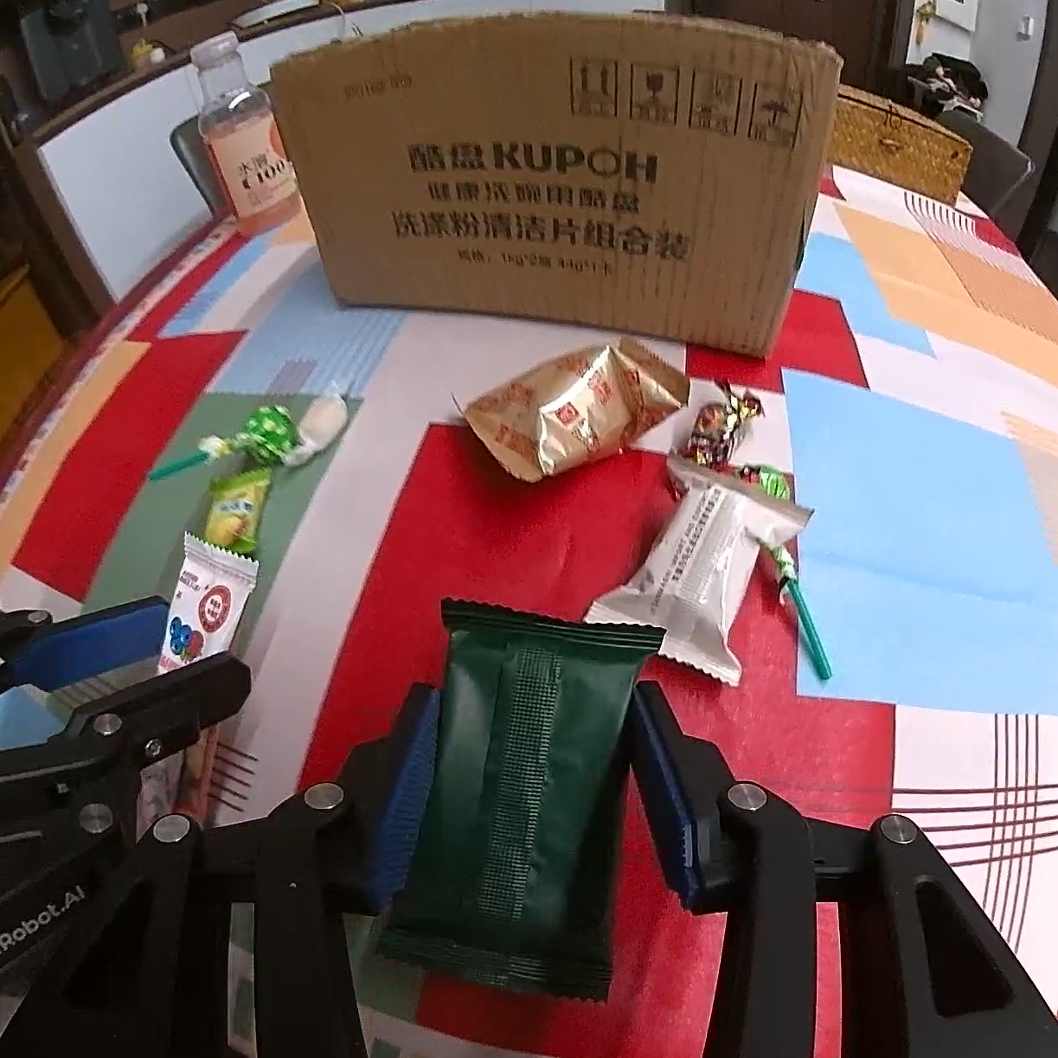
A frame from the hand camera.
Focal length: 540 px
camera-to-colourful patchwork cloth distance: 18.0 centimetres
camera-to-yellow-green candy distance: 18.6 centimetres
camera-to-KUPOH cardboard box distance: 17.8 centimetres
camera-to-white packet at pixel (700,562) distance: 14.9 centimetres
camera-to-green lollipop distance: 19.9 centimetres
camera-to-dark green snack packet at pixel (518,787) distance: 10.2 centimetres
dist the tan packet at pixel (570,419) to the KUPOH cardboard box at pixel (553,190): 10.1 centimetres
